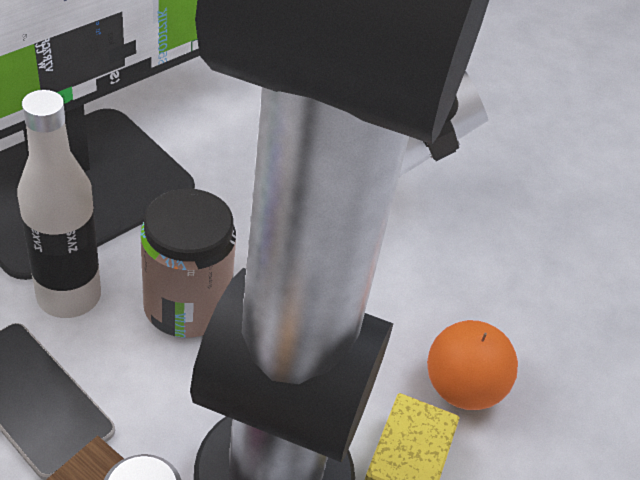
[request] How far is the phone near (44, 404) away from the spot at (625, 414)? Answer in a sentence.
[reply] My estimate is 20.6 inches.
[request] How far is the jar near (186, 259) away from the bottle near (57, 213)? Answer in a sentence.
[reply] My estimate is 4.4 inches.
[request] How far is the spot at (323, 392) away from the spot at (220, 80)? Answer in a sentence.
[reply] My estimate is 24.6 inches.
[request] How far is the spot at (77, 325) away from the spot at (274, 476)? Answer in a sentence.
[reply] My estimate is 11.0 inches.
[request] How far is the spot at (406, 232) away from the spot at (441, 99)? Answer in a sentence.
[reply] My estimate is 23.7 inches.
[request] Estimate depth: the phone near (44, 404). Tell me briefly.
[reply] 30.1 inches.
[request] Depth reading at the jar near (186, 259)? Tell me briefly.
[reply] Somewhere near 29.7 inches.
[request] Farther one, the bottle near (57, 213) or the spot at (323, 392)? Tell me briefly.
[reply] Looks like the bottle near (57, 213).
